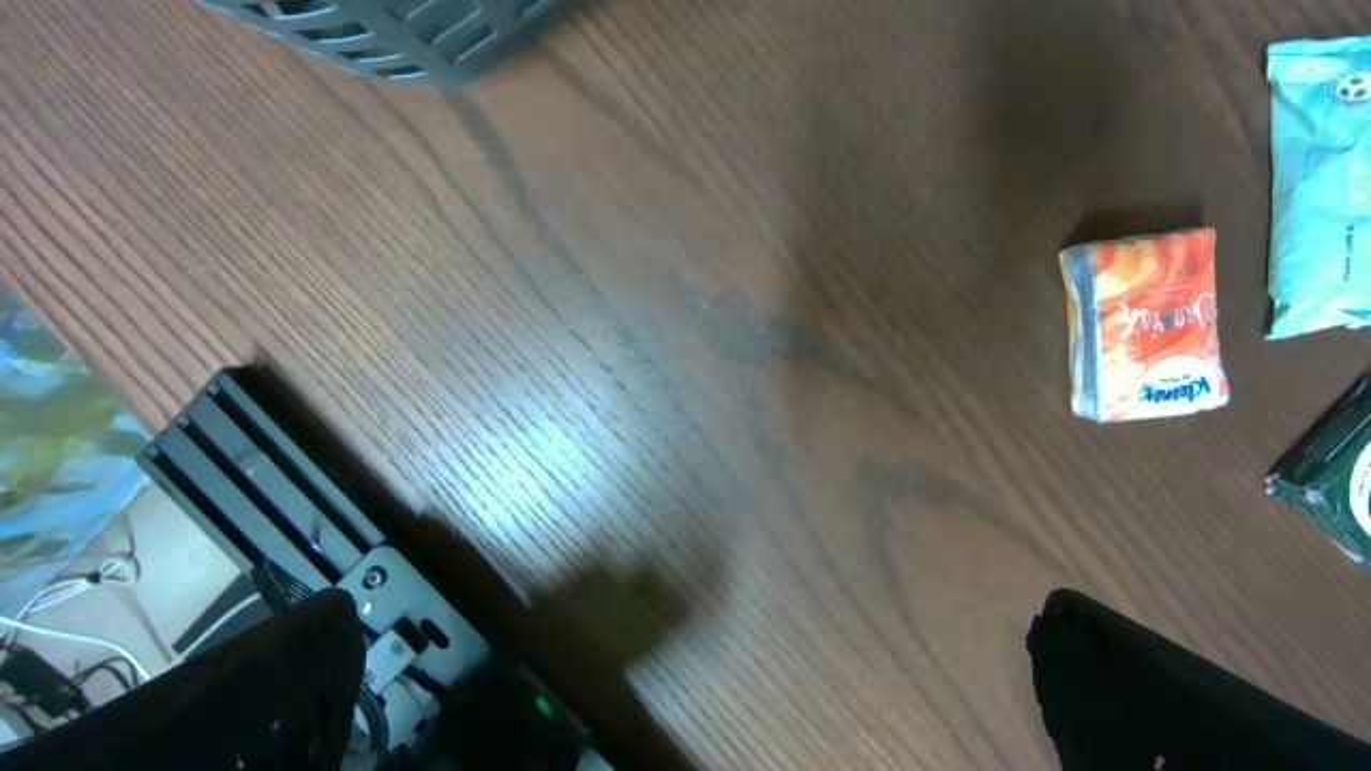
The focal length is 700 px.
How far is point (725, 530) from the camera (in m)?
0.318
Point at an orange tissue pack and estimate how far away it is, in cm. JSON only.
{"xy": [1140, 279], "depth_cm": 26.9}
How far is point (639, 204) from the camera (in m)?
0.309
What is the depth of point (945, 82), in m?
0.299
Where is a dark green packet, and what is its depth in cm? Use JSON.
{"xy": [1320, 472], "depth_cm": 28.7}
